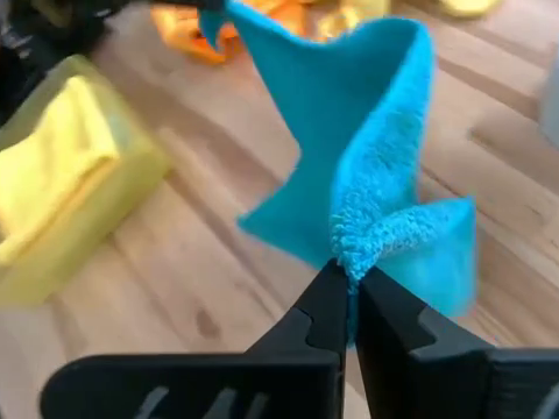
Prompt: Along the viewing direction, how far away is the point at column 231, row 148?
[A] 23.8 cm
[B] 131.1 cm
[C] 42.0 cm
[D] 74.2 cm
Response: C

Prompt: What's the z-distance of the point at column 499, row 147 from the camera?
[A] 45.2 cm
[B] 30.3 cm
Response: B

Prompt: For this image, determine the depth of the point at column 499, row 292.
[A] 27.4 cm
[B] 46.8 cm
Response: A

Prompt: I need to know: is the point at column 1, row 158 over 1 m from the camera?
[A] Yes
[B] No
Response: B

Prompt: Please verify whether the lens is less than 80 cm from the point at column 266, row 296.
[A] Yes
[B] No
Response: A

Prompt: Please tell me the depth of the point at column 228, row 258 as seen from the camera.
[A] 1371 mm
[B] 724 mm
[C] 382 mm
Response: C

